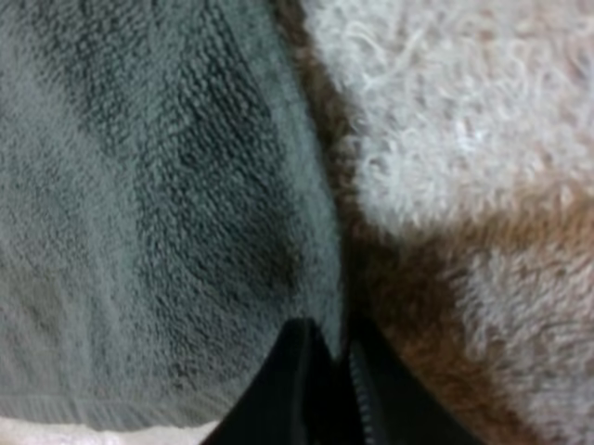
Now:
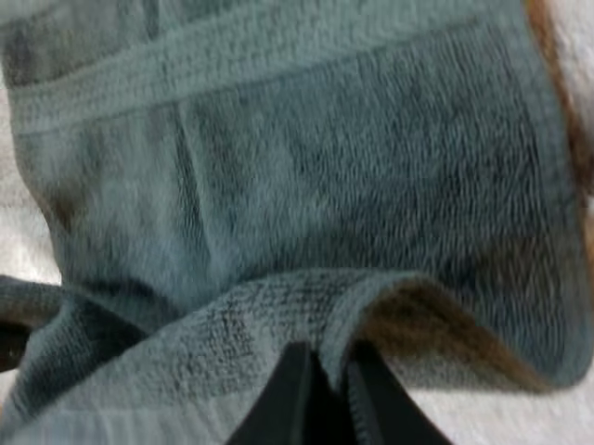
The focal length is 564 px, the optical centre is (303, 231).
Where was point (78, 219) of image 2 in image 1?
out of view
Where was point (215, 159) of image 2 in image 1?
out of view
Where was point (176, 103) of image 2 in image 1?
out of view
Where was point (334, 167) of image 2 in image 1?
out of view
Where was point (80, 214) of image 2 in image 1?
out of view
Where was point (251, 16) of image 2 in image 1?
out of view
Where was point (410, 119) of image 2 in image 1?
out of view
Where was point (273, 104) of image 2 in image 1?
out of view
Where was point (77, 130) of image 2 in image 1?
out of view
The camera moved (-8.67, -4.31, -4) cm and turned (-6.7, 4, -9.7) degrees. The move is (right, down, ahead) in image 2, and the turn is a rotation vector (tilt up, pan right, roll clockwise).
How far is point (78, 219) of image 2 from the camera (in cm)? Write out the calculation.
Same point in image 1: out of view, so can't triangulate
Estimated depth ~ 21.3 cm
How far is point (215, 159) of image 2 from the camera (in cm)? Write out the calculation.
Same point in image 1: out of view, so can't triangulate
Estimated depth ~ 16.9 cm
